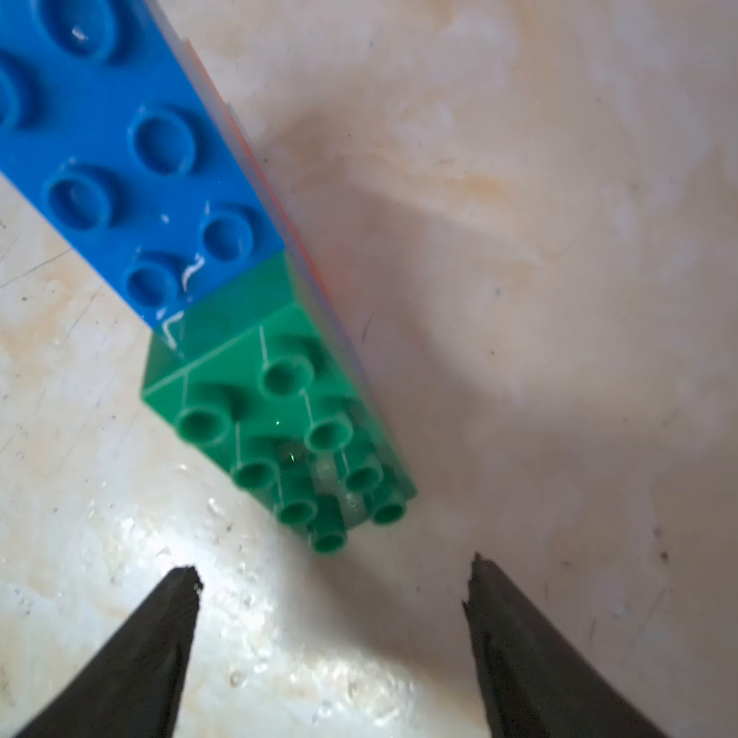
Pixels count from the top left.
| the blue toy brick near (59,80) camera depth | 5.6 centimeters |
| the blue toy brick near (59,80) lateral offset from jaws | 3.7 centimeters to the left |
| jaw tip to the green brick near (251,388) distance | 5.4 centimeters |
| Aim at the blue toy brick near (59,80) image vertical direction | up |
